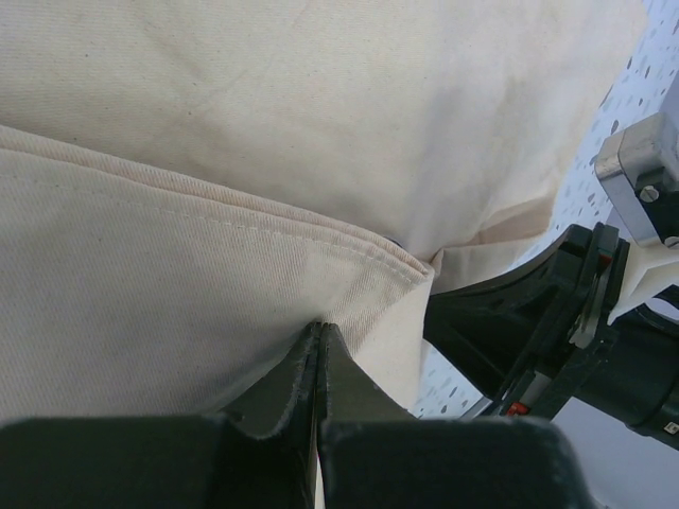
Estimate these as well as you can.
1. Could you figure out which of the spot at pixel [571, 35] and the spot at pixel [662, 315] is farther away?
Between the spot at pixel [571, 35] and the spot at pixel [662, 315], the greater distance from the camera belongs to the spot at pixel [571, 35].
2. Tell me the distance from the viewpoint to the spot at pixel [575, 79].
Measured from the camera, the spot at pixel [575, 79] is 11.8 inches away.
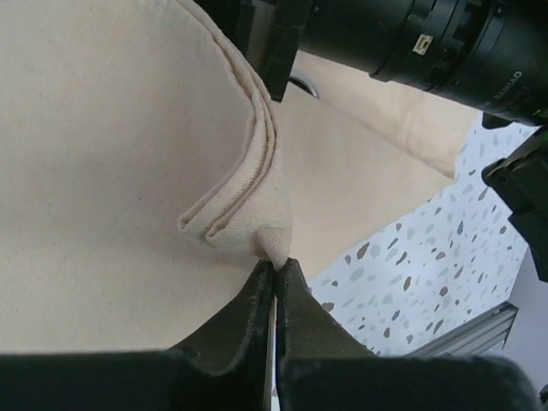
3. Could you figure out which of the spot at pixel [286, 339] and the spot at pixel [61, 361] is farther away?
Between the spot at pixel [286, 339] and the spot at pixel [61, 361], the greater distance from the camera belongs to the spot at pixel [286, 339].
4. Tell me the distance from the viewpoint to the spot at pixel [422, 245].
Measured from the camera, the spot at pixel [422, 245] is 19.0 inches away.
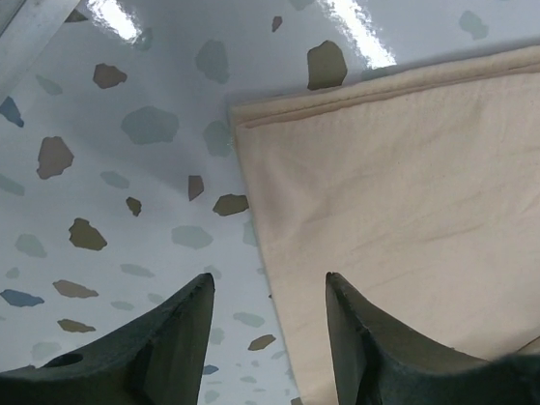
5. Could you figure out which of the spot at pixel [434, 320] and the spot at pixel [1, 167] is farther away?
Between the spot at pixel [434, 320] and the spot at pixel [1, 167], the greater distance from the camera belongs to the spot at pixel [434, 320].
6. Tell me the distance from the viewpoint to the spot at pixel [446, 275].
Measured from the camera, the spot at pixel [446, 275] is 8.7 inches away.
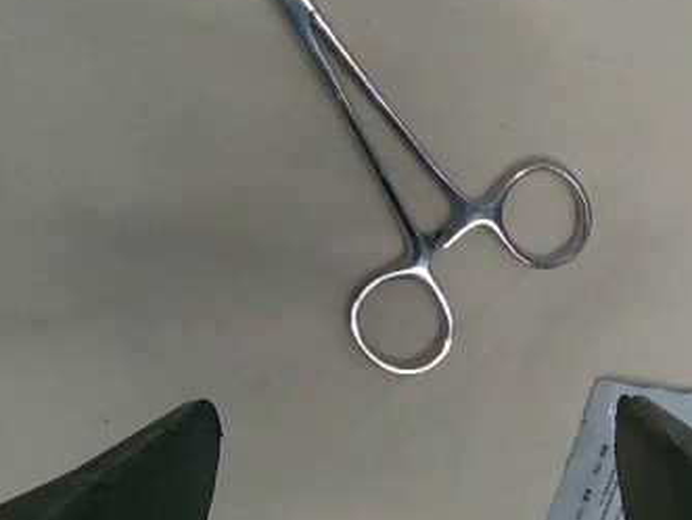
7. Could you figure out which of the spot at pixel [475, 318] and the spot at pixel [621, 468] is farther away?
Between the spot at pixel [475, 318] and the spot at pixel [621, 468], the greater distance from the camera belongs to the spot at pixel [475, 318].
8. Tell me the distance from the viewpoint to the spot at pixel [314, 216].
Measured from the camera, the spot at pixel [314, 216] is 7.1 inches away.
